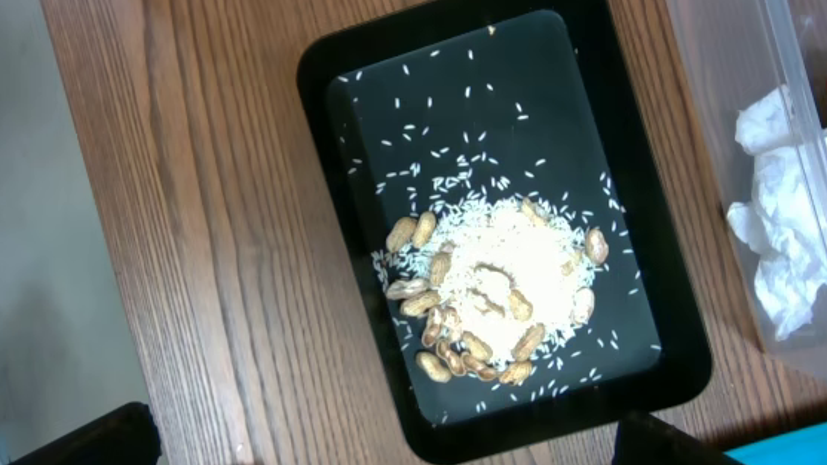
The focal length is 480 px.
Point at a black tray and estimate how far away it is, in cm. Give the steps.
Position in the image: (550, 60)
Edges: (353, 263), (655, 172)
Span in the image = sqrt((655 - 353)^2 + (263 - 172)^2) = 315 px
True span: about 19.4 cm
Distance = focal length * true span / span in the image = 480 * 19.4 / 315 = 29.6 cm
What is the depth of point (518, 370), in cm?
32.0
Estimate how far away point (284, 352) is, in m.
0.34
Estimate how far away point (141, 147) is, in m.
0.34
